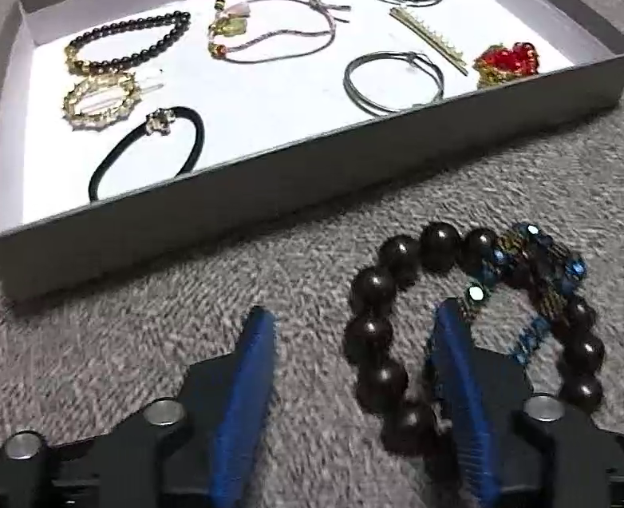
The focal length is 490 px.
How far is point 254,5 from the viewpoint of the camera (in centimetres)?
26.1

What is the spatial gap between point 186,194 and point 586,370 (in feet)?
0.43

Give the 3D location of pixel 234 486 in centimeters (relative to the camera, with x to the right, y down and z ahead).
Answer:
(-1.4, 4.0, 7.7)

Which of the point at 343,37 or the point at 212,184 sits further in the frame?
the point at 343,37

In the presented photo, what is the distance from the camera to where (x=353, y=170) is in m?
0.17

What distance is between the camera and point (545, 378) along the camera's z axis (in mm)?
136

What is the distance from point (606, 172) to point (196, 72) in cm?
19.8

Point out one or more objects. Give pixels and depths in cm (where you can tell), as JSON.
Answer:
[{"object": "dark wooden bead bracelet", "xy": [389, 308]}, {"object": "grey tray", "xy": [277, 196], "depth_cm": 15.9}, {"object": "blue beaded bracelet", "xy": [540, 276]}]

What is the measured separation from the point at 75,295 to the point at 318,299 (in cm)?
8.3

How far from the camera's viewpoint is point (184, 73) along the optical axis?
225 millimetres

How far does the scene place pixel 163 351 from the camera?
14.2cm

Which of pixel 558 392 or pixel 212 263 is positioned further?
pixel 212 263

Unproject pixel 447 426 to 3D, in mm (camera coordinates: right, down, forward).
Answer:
(36, 49, 127)

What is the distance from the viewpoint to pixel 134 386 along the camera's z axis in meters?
0.14

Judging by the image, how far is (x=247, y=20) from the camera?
25.2 centimetres

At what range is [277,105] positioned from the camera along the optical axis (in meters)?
0.21

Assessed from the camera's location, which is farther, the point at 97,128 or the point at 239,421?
the point at 97,128

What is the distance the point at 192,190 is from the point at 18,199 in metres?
0.09
